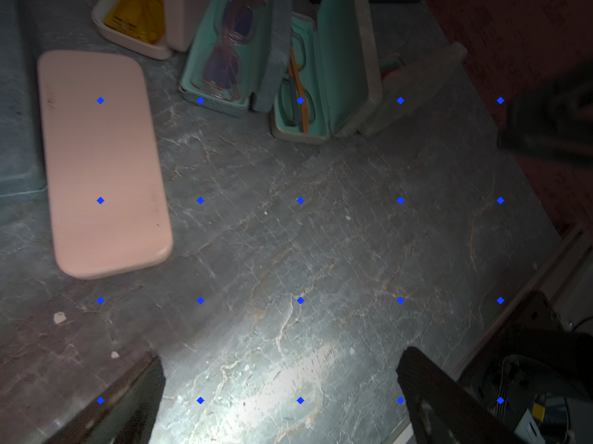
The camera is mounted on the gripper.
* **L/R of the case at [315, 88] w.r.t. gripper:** right
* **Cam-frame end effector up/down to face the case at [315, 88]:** up
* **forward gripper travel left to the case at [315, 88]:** 27.3 cm
